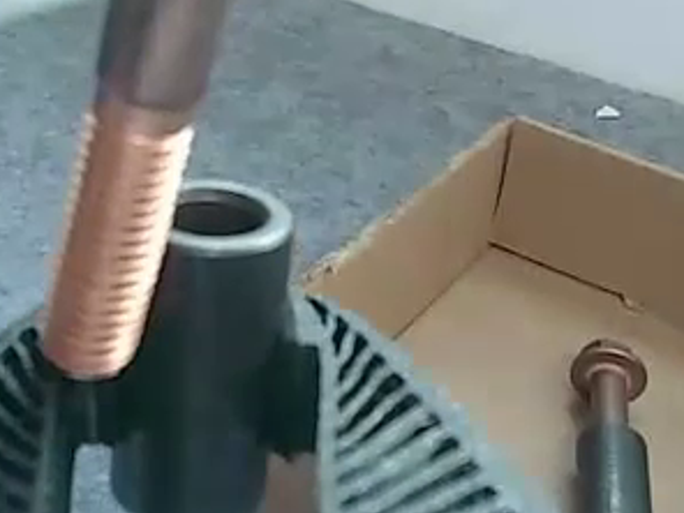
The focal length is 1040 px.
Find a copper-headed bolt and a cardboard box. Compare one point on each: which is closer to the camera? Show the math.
Copper-headed bolt: pixel (606, 373), depth: about 29.9 cm
Cardboard box: pixel (548, 243), depth: about 35.6 cm
Comparison: 29.9 < 35.6
Closer: copper-headed bolt
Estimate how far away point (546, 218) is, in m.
0.353
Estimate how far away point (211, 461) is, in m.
0.116
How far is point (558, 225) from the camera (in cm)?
35.1
